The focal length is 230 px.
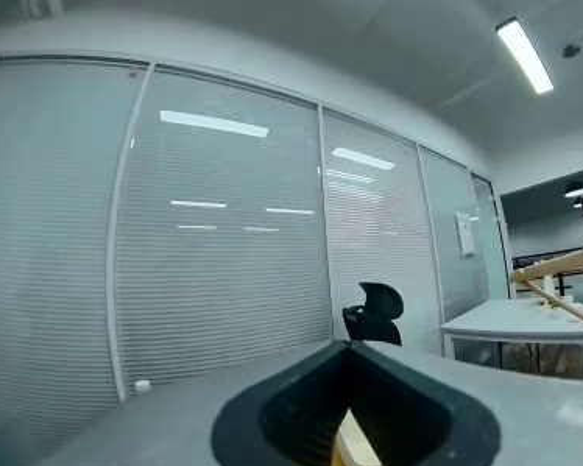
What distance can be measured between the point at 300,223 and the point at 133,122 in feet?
3.304

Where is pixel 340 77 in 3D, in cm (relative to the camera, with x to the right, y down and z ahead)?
(35.2, -127.3, 166.9)

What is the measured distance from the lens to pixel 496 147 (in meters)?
2.508

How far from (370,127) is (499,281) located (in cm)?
250.4

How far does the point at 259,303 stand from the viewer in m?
1.142

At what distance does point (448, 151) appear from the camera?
2130mm

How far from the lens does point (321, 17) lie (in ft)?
5.573

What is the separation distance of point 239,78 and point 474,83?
2.899 m

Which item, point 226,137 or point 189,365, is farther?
point 226,137

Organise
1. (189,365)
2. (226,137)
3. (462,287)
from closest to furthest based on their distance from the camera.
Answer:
(189,365), (226,137), (462,287)

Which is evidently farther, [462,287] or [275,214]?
[462,287]

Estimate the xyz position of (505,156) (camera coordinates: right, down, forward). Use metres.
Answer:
(3.007, -1.118, 2.399)

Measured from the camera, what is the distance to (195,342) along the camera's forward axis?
3.284ft

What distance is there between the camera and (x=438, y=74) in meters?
2.123

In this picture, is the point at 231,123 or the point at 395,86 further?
the point at 395,86

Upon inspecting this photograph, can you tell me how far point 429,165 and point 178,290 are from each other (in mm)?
2192

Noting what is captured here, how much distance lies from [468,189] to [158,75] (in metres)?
2.997

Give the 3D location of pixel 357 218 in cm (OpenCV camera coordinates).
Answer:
(41.9, -8.9, 145.4)

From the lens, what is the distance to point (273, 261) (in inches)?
47.48

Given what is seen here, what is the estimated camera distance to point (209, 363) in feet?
3.288

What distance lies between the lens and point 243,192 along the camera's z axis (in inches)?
47.85

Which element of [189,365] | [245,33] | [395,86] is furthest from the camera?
[395,86]

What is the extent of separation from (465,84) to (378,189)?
2.319 meters
